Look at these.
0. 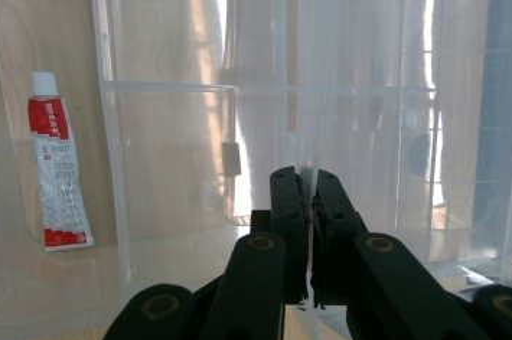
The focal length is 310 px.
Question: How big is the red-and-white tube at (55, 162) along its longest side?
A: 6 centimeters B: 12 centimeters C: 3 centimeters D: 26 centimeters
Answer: B

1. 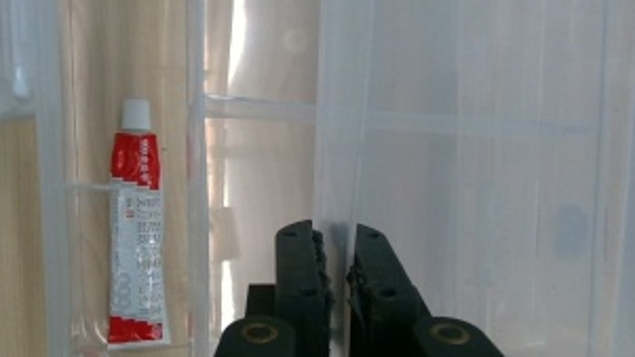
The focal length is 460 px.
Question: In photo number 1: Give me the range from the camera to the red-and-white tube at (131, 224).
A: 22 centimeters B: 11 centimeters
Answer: A

